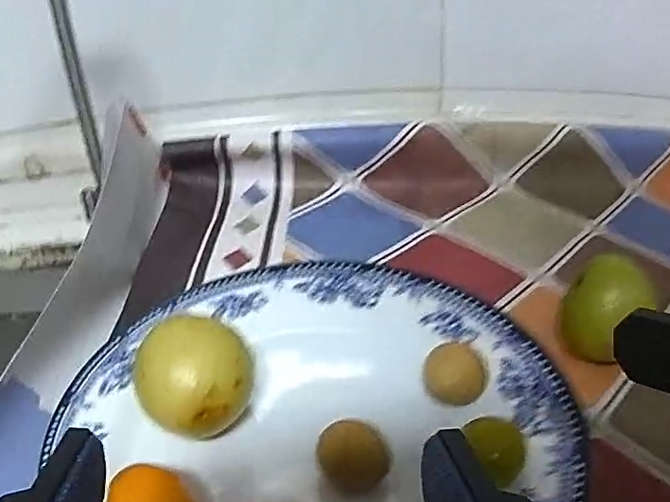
Operator: Reading the photo row by row from the bottom, which of the small green fruit @ (x=497, y=449) or the yellow fruit @ (x=192, y=372) would you reach first?
(A) the yellow fruit
(B) the small green fruit
Robot: B
Operator: After mirroring the image horizontally, which of the two has the smaller x coordinate, the yellow fruit @ (x=192, y=372) or the small green fruit @ (x=497, y=449)?
(A) the yellow fruit
(B) the small green fruit
Robot: B
Operator: If the arm must approach the yellow fruit @ (x=192, y=372) from the side without crossing over the green apple in the image, should it come from the left or right?
(A) right
(B) left
Robot: B
Operator: Splitting the image with a vertical line between the small green fruit @ (x=497, y=449) and the green apple, is the green apple in the right or left part?
(A) right
(B) left
Robot: A
